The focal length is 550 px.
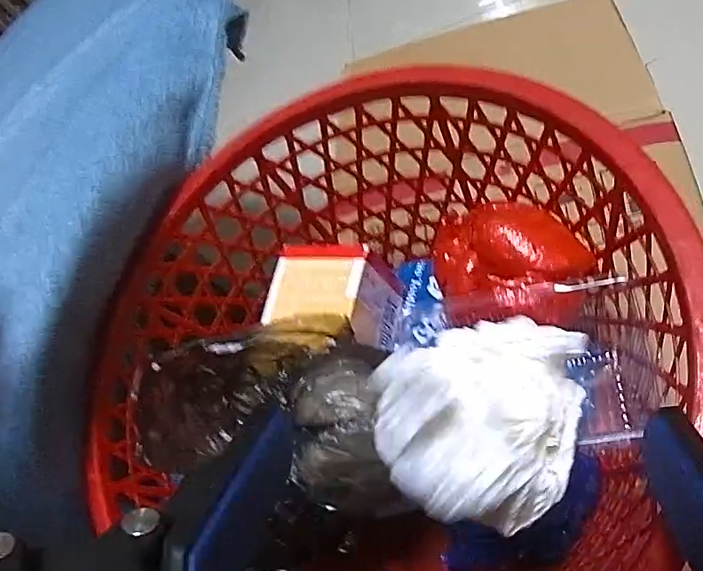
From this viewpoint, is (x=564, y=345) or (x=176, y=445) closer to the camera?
(x=564, y=345)

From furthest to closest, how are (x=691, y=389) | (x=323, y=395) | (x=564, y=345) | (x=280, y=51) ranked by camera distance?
1. (x=280, y=51)
2. (x=323, y=395)
3. (x=564, y=345)
4. (x=691, y=389)

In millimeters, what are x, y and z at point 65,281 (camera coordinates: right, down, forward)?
(-115, 0, 197)

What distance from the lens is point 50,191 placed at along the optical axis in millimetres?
221

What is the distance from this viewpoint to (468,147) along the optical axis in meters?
0.217

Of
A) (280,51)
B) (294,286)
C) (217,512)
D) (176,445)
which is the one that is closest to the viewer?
(217,512)

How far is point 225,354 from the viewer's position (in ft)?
0.724

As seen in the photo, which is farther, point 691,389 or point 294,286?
point 294,286

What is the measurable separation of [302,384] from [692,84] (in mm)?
893

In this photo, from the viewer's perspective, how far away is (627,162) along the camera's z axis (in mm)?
148

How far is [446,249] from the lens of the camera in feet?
0.759

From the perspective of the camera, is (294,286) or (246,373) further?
(294,286)

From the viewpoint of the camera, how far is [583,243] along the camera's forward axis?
20.0 cm

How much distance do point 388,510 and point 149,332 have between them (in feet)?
0.441

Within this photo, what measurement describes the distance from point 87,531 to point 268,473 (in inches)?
5.92

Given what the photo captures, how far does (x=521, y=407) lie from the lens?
0.429 feet

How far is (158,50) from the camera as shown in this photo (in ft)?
0.810

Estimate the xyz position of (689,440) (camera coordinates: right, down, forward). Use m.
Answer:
(0.063, 0.031, 0.086)

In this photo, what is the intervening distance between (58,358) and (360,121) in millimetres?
162

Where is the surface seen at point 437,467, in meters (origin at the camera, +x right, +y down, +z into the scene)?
(0.020, 0.046, 0.132)

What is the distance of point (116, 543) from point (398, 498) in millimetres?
130

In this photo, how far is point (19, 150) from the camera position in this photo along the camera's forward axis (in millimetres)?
283

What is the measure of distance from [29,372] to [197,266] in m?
0.100
